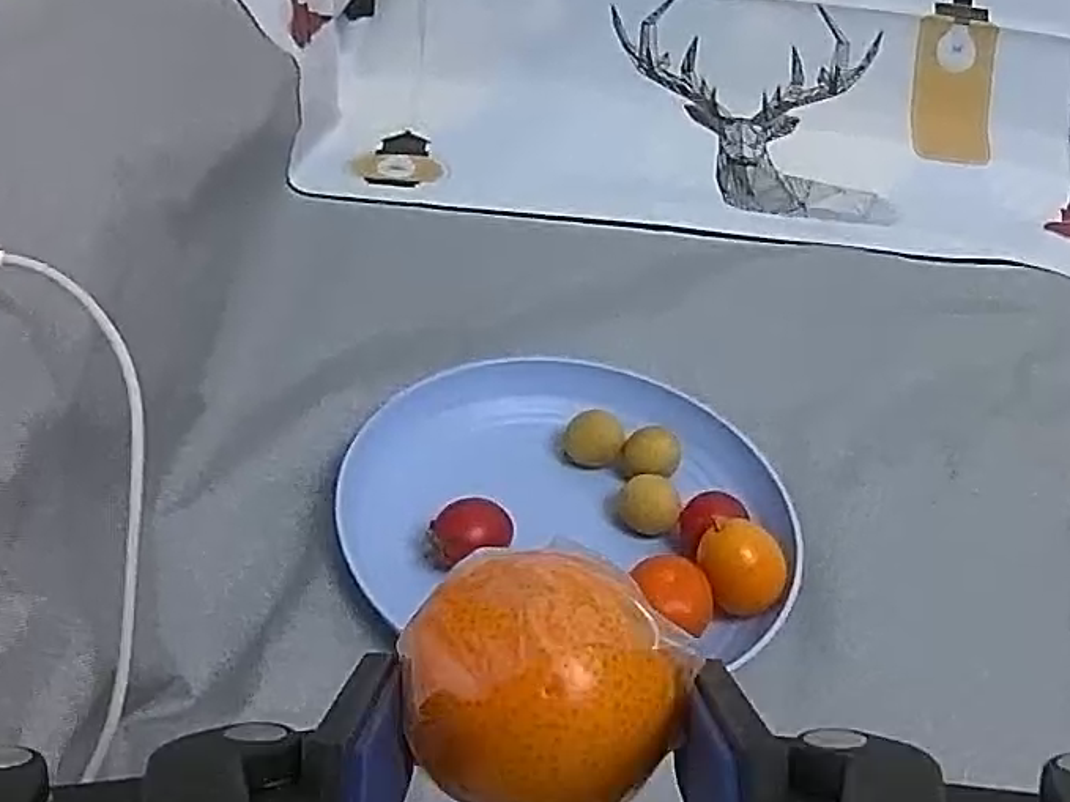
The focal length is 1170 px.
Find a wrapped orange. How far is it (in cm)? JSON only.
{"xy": [546, 703], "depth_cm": 12.5}
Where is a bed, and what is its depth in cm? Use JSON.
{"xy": [1058, 482], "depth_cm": 56.4}
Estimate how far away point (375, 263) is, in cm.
63.5
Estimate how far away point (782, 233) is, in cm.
71.1
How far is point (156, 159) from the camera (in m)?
0.474
